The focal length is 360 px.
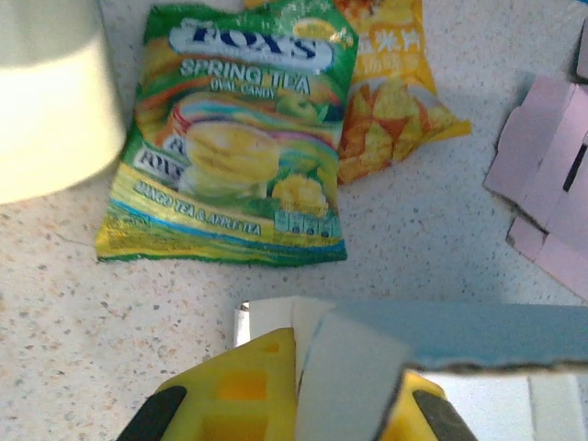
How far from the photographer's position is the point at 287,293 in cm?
21.5

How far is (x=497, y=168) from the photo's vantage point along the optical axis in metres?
0.29

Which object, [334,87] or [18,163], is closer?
[18,163]

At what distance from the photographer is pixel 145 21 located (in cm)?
22.6

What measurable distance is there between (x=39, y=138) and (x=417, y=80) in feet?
0.71

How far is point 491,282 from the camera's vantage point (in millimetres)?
263

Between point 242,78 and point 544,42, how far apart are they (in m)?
0.33

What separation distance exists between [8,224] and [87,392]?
94 millimetres

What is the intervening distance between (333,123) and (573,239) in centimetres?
23.0

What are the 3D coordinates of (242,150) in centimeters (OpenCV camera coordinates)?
(-2.8, -3.8, 19.3)

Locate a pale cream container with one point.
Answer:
[46,92]

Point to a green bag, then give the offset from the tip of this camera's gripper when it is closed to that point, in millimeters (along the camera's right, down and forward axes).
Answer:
(230, 138), offset (-36, -78, 100)

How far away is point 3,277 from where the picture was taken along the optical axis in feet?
0.57

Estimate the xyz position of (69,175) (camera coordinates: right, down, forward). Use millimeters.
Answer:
(-113, -23, 178)

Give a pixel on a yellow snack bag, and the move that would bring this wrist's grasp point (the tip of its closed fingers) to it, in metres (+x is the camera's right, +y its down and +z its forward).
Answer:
[390, 92], offset (0.062, -0.118, 0.140)

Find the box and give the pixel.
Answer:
(367,358)

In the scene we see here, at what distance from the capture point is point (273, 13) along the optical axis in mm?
220

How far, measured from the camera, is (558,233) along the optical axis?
0.28 metres

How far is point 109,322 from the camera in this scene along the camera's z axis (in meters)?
0.18

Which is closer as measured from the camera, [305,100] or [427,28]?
[305,100]

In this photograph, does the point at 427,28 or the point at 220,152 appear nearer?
the point at 220,152
